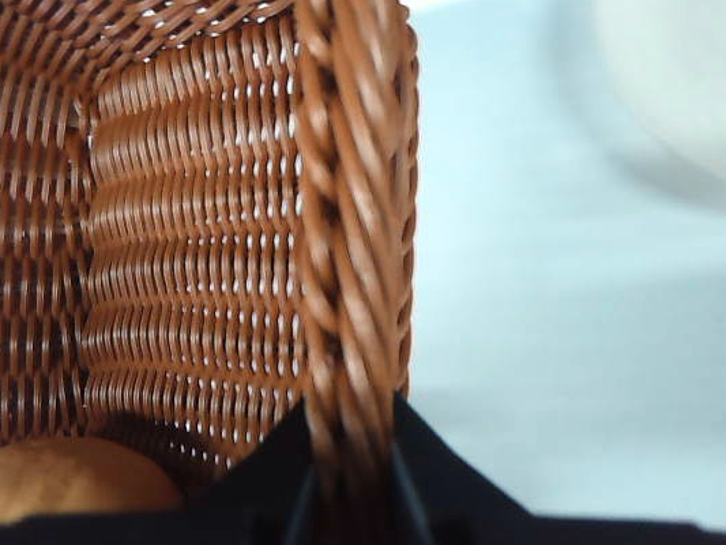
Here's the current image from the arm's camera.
Q: Which of these is closer to the viewer: the surface at (263, 286) or the surface at (76, 335)?
A: The surface at (263, 286) sits closer.
Q: Guess how far the surface at (164, 108) is from the lens. Measure in centimetres. Round it.
A: Somewhere near 22 centimeters.
Q: Camera-to-surface at (338, 79) range in centimetres? Round it.
A: 10 centimeters, roughly.
Q: How long would a straight line from the surface at (338, 79) to the surface at (263, 286) be in centimetres? Round it.
A: Close to 10 centimeters.
Q: I'd like the distance from the camera to the surface at (271, 352). Measure in centimetres. Round it.
A: The depth is 18 centimeters.
Q: Work out how far the surface at (471, 217) is from the camera's viewpoint. Measure in centimetres. Round it.
A: I'd estimate 30 centimeters.
Q: Estimate depth: the surface at (510, 260). Measure in centimetres. Round it.
A: Estimated at 28 centimeters.
Q: How much distance lies between the surface at (76, 335) and the surface at (164, 108), point to point in centimetres? Round it.
A: roughly 10 centimeters
